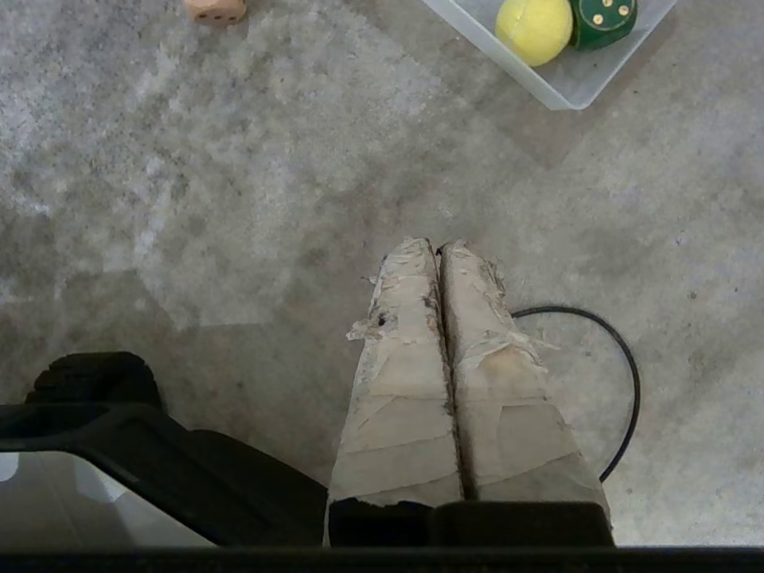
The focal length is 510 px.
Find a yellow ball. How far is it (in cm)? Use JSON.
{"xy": [526, 37], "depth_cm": 42.7}
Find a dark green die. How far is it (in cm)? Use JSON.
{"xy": [610, 25], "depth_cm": 42.3}
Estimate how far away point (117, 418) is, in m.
0.341
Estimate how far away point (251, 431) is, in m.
0.561
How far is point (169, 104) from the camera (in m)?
0.511
